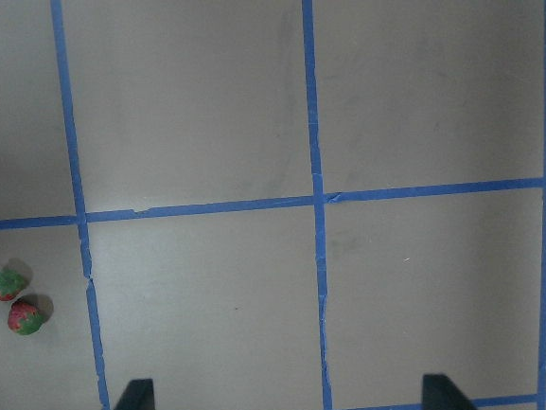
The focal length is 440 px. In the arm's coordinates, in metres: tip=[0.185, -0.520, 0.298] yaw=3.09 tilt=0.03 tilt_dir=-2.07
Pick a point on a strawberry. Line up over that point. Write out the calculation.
Strawberry: pixel (6, 283)
Where the gripper would land: (263, 261)
Offset right in the image ~ -0.257 m
Offset up in the image ~ -0.012 m
Image right, in the arm's axes = (cos(yaw), sin(yaw)) = (cos(3.09), sin(3.09)) = (-0.999, 0.052)
Image up, in the arm's axes = (-sin(yaw), cos(yaw)) = (-0.052, -0.999)
Move = offset right * image right + offset up * image up = -0.257 * (-0.999, 0.052) + (-0.012) * (-0.052, -0.999) = (0.257, -0.001) m
New position = tip + move = (0.185, -0.520) + (0.257, -0.001) = (0.442, -0.521) m
Length of the move = sqrt(0.257**2 + (-0.001)**2) = 0.257 m
Lined up to begin with (within 0.02 m)? 0.257 >= 0.02, so no
